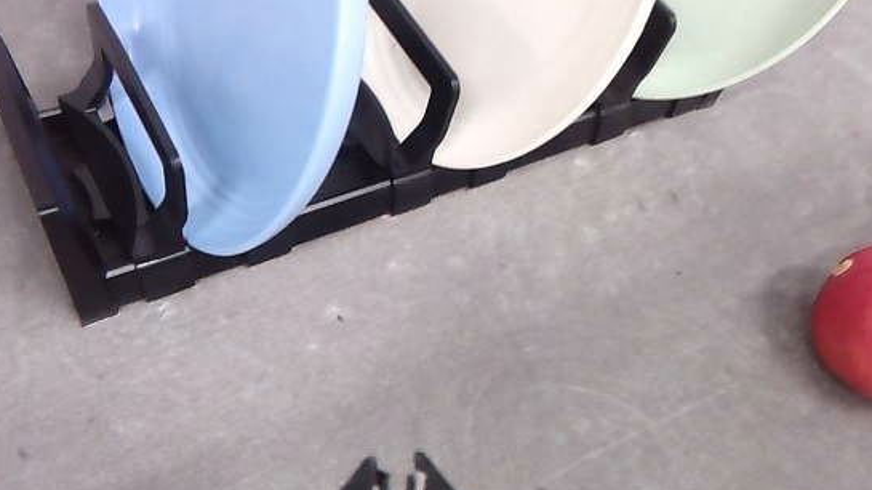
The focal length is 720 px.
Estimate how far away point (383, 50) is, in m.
0.41
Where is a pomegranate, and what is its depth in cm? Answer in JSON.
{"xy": [856, 324], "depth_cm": 34.4}
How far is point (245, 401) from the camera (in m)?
0.33
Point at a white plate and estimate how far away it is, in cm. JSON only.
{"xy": [520, 18], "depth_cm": 35.9}
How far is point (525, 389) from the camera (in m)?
0.35
